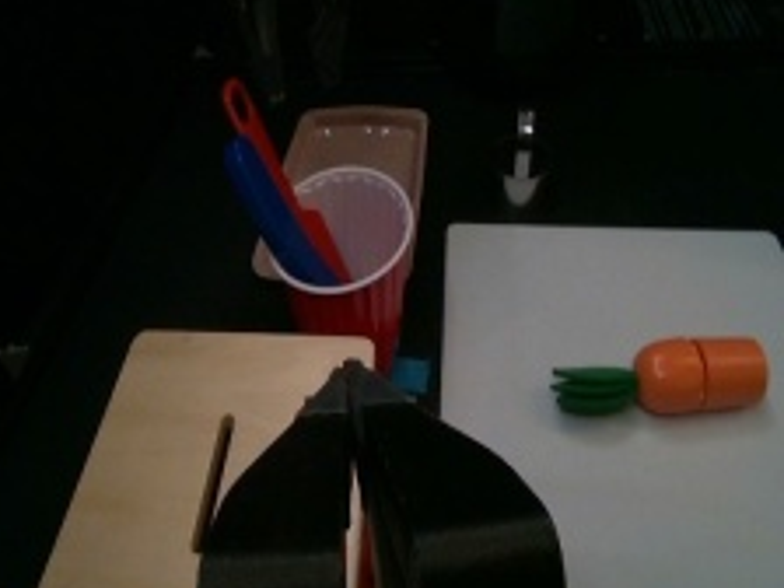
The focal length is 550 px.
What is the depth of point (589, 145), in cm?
54.3
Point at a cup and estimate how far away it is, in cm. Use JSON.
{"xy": [369, 215], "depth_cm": 41.3}
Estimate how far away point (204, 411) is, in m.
0.289
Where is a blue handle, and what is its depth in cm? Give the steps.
Pixel: (285, 236)
Edges: (260, 227), (290, 208)
Apparent span = √((290 − 260)² + (227 − 208)²) = 36 px
Physical span ≈ 2.1 cm
Depth = focal length × physical span ÷ apparent span = 550 × 2.1 ÷ 36 = 32.1 cm
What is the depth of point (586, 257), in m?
0.458
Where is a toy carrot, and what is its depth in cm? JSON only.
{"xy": [666, 376], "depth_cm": 34.4}
